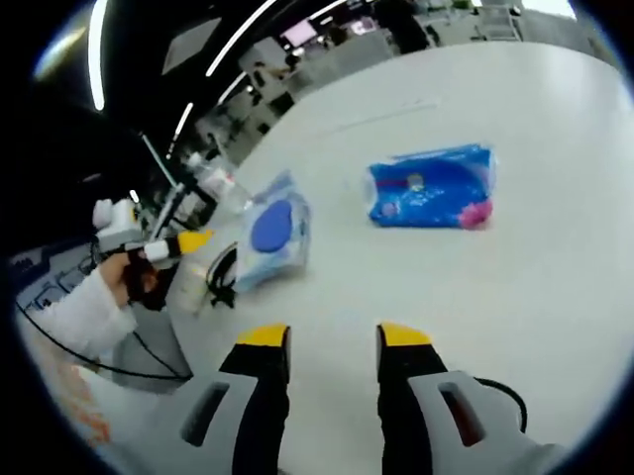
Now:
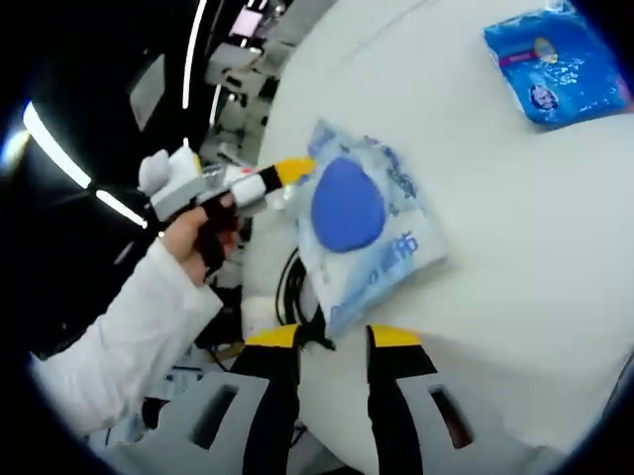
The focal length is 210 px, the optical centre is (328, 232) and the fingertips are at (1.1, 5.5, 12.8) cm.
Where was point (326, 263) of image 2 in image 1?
[248, 255]
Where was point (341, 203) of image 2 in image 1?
[271, 225]
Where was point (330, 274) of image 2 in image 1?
[248, 262]
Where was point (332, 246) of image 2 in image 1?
[255, 247]
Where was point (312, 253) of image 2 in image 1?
[244, 248]
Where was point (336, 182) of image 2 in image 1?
[274, 213]
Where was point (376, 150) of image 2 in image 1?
[301, 205]
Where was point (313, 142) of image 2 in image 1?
[275, 181]
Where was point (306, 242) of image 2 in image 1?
[244, 240]
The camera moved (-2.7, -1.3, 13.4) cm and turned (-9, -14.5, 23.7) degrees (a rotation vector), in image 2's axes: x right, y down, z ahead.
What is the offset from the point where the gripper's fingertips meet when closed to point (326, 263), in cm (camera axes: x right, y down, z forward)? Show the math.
In image 1: (248, 255)
Lens distortion: too large to triangulate
Depth by eye ~ 18.2 cm
Right of the camera = (x - centre x) * depth / focal length = (326 - 328) * 18.2 / 210 = -0.2 cm
Down from the camera = (y - centre y) * depth / focal length = (263 - 232) * 18.2 / 210 = 2.7 cm
Offset = (right, down, depth) - fingertips = (-0.2, 2.7, 18.2) - (1.1, 5.5, 12.8) = (-1.3, -2.8, 5.4) cm
Between the fingers? no
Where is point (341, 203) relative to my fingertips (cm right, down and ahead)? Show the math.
In image 1: (271, 225)
Lens distortion: too large to triangulate
Depth by eye ~ 18.6 cm
Right of the camera = (x - centre x) * depth / focal length = (341 - 328) * 18.6 / 210 = 1.2 cm
Down from the camera = (y - centre y) * depth / focal length = (203 - 232) * 18.6 / 210 = -2.6 cm
Offset = (right, down, depth) - fingertips = (1.2, -2.6, 18.6) - (1.1, 5.5, 12.8) = (0.1, -8.1, 5.8) cm
Between the fingers? no
